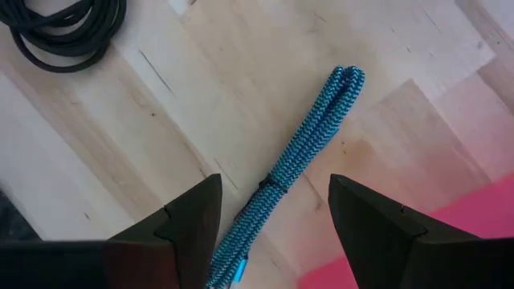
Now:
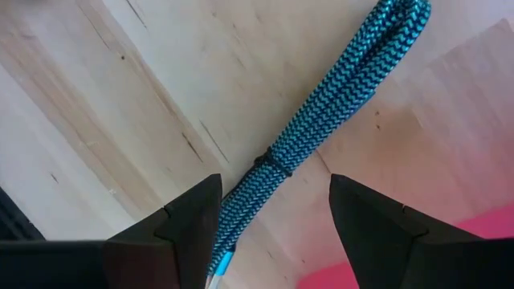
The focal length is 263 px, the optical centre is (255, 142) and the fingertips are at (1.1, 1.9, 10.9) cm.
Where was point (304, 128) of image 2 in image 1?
[294, 156]
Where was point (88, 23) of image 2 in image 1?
[127, 92]
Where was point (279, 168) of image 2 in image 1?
[278, 187]
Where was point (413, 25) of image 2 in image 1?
[355, 86]
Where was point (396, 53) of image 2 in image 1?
[347, 103]
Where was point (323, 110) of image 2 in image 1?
[305, 142]
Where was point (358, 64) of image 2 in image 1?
[325, 111]
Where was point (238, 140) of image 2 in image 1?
[243, 170]
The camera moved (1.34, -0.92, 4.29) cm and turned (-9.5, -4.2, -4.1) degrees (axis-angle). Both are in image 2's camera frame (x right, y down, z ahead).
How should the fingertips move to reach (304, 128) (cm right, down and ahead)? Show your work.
In image 1: (294, 156)
Lens distortion: small, but the parallax is too slight for a reliable depth
Depth by eye ≈ 10.9 cm
Right of the camera = (x - centre x) * depth / focal length = (304 - 255) * 10.9 / 263 = 2.0 cm
Down from the camera = (y - centre y) * depth / focal length = (128 - 142) * 10.9 / 263 = -0.6 cm
From the fingertips = (right, down, depth) - fingertips = (2.0, -0.6, 10.9) - (1.1, 1.9, 10.9) = (0.9, -2.5, 0.0) cm
If I closed now, would that point be between the fingertips? no
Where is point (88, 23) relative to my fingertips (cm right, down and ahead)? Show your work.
In image 1: (127, 92)
Lens distortion: small
Corrected for the turn = (127, 92) rotated by (9.5, 4.2, 4.1) degrees = (150, 39)
Disparity in x = 150 - 88 = 62 px
Pixels from centre = 150 - 255 = -105 px
Depth = (focal length * move right - pixels from centre * move ahead) / disparity = (263 * 1.34 - (-105) * 4.29) / 62 = (352.42 - (-450.45)) / 62 = 802.87 / 62 = 12.9 cm
Right of the camera = (x - centre x) * depth / focal length = (88 - 255) * 12.9 / 263 = -8.2 cm
Down from the camera = (y - centre y) * depth / focal length = (23 - 142) * 12.9 / 263 = -5.8 cm
From the fingertips = (right, down, depth) - fingertips = (-8.2, -5.8, 12.9) - (1.1, 1.9, 10.9) = (-9.3, -7.7, 2.0) cm
If I closed now, would that point be between the fingertips? no
